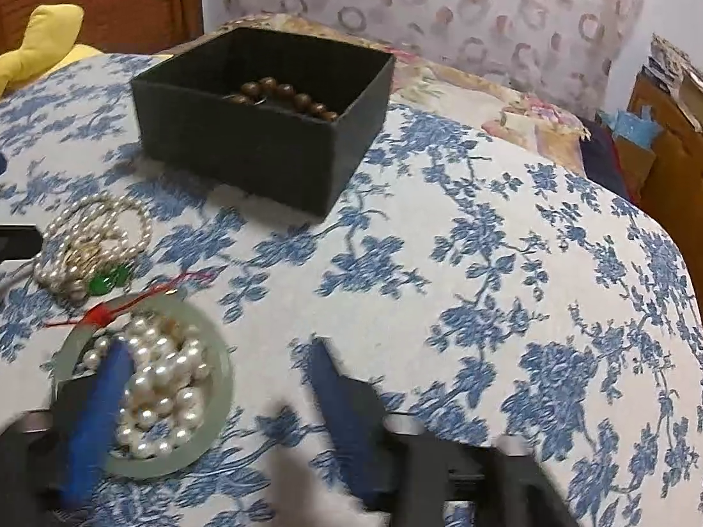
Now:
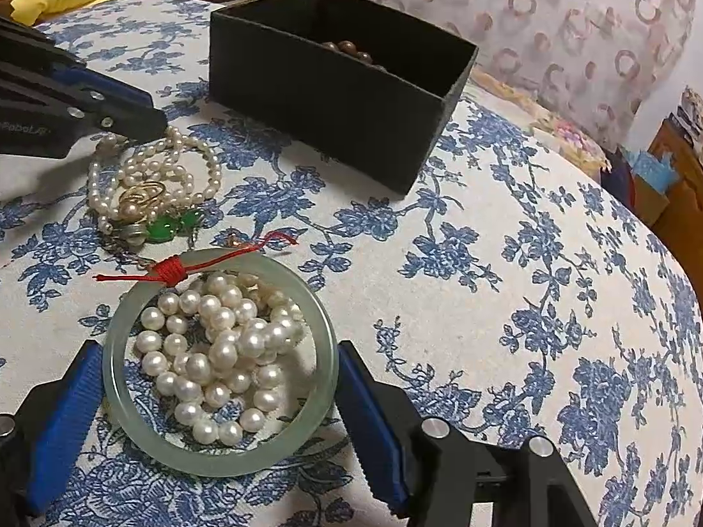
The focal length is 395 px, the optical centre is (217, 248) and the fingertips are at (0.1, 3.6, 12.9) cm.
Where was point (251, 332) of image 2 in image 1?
[160, 364]
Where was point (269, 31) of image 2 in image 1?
[178, 91]
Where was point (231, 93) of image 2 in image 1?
[159, 151]
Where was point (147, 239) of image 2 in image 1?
[89, 292]
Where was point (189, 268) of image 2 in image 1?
[110, 313]
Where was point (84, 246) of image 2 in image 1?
[42, 304]
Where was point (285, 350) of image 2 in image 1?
[202, 375]
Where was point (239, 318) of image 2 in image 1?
[155, 352]
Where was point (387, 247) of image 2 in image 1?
[304, 270]
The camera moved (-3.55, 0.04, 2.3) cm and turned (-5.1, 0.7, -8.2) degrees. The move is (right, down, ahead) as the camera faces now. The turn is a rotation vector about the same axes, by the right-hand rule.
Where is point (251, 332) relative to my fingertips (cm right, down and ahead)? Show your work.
Match in image 1: (160, 364)
Lens distortion: small
Without the rotation = (160, 364) rotated by (5.1, -0.7, 8.2) degrees = (143, 318)
Disparity in x = 143 - 251 = -108 px
Pixels from centre = 143 - 217 = -74 px
Depth = (focal length * move right - pixels from centre * move ahead) / disparity = (395 * (-3.55) - (-74) * 2.3) / (-108) = (-1402.25 - (-170.2)) / (-108) = -1232.05 / (-108) = 11.4 cm
Right of the camera = (x - centre x) * depth / focal length = (251 - 217) * 11.4 / 395 = 1.0 cm
Down from the camera = (y - centre y) * depth / focal length = (332 - 248) * 11.4 / 395 = 2.4 cm
From the fingertips = (right, down, depth) - fingertips = (1.0, 2.4, 11.4) - (0.1, 3.6, 12.9) = (0.9, -1.2, -1.5) cm
Between the fingers? maybe
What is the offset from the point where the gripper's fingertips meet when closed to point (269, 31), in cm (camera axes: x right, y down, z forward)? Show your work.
Match in image 1: (178, 91)
Lens distortion: too large to triangulate
Depth by eye ≈ 16.7 cm
Right of the camera ≈ 2.5 cm
Down from the camera ≈ -10.4 cm
From the fingertips = (right, down, depth) - fingertips = (2.5, -10.4, 16.7) - (0.1, 3.6, 12.9) = (2.4, -14.0, 3.8) cm
Between the fingers? no
